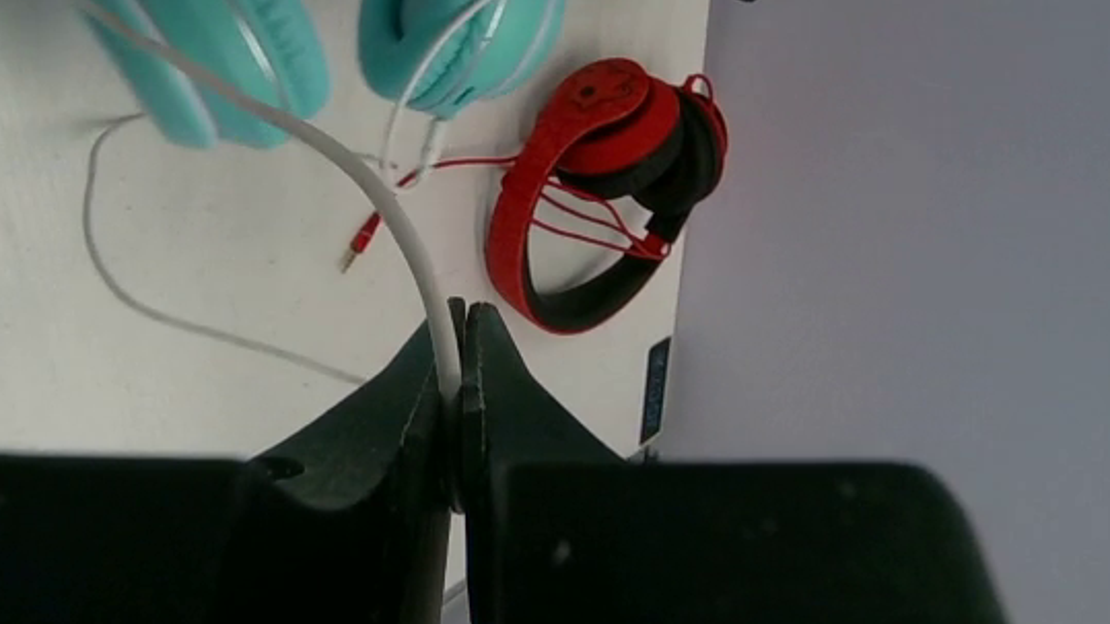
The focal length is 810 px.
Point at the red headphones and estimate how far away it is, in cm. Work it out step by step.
Position in the image: (618, 132)
Edge pixels: (515, 306), (672, 87)
Apparent span = sqrt((672 - 515)^2 + (306 - 87)^2) = 269 px
True span: about 16.8 cm
Depth = focal length * true span / apparent span = 810 * 16.8 / 269 = 50.6 cm
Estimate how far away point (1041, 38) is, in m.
0.475
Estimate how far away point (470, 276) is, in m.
0.527
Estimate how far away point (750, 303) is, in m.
0.680
